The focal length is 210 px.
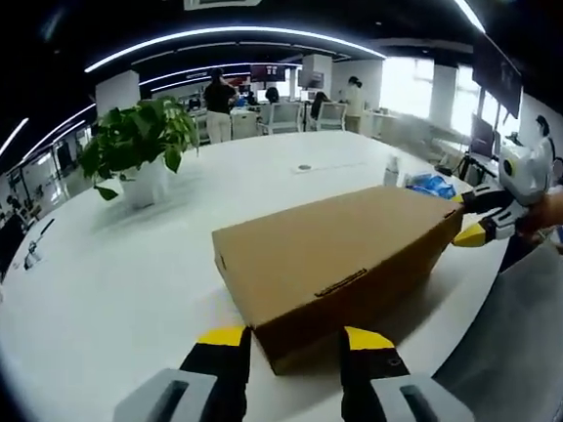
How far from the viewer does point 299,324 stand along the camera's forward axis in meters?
0.11

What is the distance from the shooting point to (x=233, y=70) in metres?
5.29

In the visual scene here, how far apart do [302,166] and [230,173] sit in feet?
0.77

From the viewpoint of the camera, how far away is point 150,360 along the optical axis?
0.540 ft

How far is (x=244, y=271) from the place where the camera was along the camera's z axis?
0.465ft

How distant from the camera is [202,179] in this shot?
2.022 ft

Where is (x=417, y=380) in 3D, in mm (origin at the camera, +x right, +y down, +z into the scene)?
(46, 57, 40)

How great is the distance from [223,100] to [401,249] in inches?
113.06

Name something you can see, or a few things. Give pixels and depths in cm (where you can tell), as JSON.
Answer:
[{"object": "potted plant", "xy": [140, 145], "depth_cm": 37.2}, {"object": "brown cardboard shoe box", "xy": [336, 262], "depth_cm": 13.2}, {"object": "white table", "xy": [121, 290]}]

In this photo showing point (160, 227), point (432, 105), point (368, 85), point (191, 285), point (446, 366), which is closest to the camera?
point (446, 366)

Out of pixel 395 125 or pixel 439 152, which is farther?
pixel 395 125

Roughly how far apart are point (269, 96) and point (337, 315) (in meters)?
3.01

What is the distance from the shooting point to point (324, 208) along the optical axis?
222 millimetres

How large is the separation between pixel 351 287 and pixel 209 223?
0.35 m

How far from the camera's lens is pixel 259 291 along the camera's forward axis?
0.390 feet

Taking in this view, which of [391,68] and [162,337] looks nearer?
[162,337]

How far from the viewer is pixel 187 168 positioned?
0.72m

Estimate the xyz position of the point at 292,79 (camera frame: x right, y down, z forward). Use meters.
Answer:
(0.248, -3.877, 5.151)
